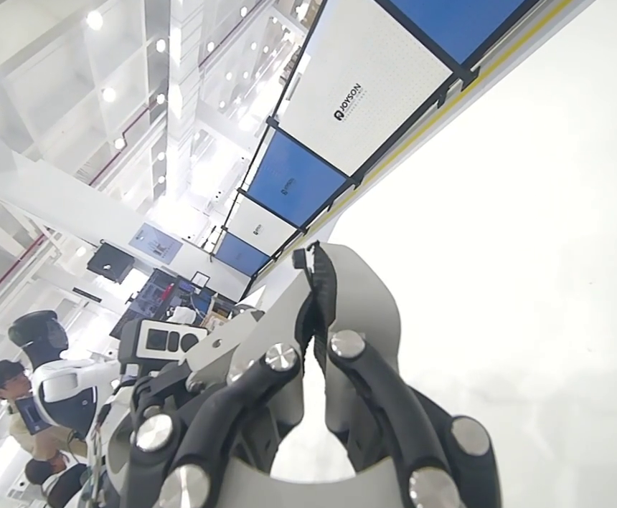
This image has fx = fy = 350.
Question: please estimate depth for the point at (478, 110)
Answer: Estimated at 41.3 centimeters.

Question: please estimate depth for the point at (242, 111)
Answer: Estimated at 675.3 centimeters.

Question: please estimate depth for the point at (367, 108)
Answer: Estimated at 266.6 centimeters.

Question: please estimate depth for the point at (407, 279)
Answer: Estimated at 34.8 centimeters.

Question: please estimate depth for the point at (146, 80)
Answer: Estimated at 639.0 centimeters.

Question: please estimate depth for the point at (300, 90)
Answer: Estimated at 276.9 centimeters.

